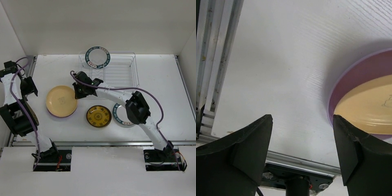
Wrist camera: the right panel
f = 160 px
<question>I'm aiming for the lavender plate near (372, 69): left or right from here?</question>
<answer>right</answer>
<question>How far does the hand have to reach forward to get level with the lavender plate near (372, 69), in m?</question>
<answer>0.113 metres</answer>
